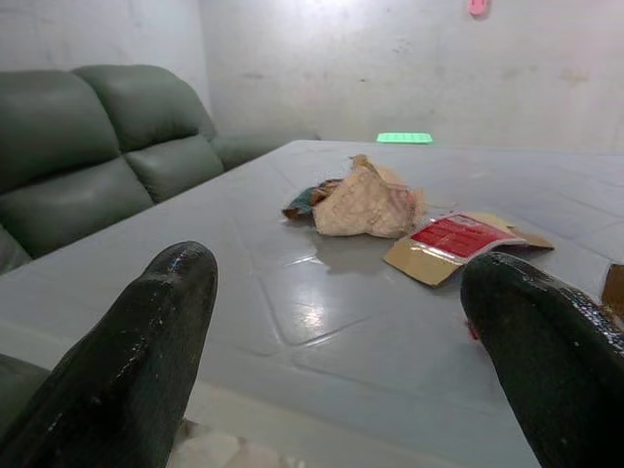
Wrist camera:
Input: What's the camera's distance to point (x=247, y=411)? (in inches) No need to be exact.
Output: 9 in.
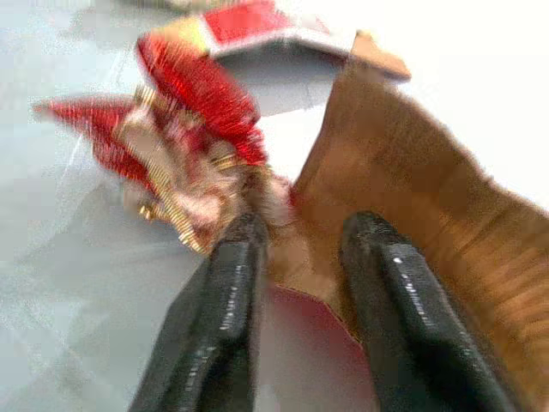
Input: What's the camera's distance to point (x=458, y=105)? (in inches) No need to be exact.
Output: 9 in.
